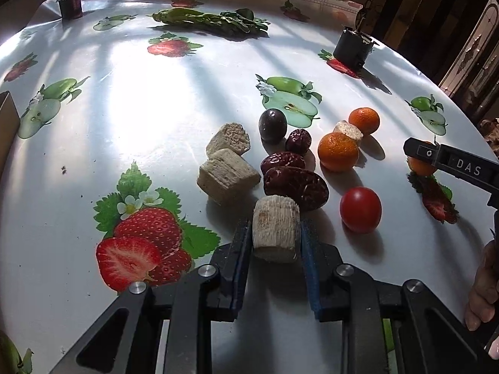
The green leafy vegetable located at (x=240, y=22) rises 2.5 centimeters from the table.
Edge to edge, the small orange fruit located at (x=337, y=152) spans 3.2 centimeters.
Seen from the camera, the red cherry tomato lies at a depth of 14.2 centimeters.
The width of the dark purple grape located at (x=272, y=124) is 2.2 centimeters.
